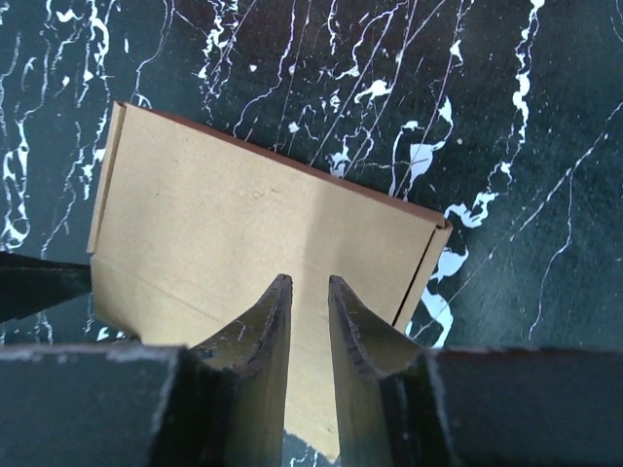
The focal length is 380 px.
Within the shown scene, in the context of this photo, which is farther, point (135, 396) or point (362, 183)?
point (362, 183)

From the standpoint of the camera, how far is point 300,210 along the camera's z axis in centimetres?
18.2

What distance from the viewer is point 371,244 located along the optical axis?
0.566 feet

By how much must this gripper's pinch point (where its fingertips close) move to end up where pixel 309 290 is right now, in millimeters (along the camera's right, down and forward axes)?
(-1, 6, 37)

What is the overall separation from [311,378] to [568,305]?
14.2 centimetres

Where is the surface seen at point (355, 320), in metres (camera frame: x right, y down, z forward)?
(0.010, 0.021, 0.098)

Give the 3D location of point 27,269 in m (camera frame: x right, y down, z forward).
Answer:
(-0.166, 0.018, 0.218)

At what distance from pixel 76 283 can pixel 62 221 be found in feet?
0.243

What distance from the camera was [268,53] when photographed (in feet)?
0.791

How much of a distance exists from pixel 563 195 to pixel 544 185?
1.0 centimetres

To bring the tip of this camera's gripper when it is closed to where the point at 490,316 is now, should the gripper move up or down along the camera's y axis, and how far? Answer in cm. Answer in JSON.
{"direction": "down", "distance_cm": 2.5}

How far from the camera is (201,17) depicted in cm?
25.3

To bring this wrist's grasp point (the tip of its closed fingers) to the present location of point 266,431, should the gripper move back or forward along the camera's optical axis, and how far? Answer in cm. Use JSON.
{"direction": "back", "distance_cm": 7.2}

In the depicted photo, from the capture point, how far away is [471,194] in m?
0.212

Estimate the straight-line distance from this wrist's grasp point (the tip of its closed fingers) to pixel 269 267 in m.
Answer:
0.047

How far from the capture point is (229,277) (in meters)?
0.199

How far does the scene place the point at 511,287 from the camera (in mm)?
208

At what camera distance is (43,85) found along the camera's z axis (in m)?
0.292

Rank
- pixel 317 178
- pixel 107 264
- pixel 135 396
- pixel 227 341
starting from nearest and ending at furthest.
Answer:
pixel 135 396 < pixel 227 341 < pixel 317 178 < pixel 107 264

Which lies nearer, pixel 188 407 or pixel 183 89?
pixel 188 407

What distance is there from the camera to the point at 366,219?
172 millimetres

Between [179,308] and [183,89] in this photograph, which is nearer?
[179,308]

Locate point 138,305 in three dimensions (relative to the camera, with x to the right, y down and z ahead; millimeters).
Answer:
(-103, 39, 221)

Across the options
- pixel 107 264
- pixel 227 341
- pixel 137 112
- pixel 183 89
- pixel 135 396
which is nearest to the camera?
pixel 135 396

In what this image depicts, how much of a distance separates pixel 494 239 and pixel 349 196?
3.67 inches

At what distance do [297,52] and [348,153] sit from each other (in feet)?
0.236
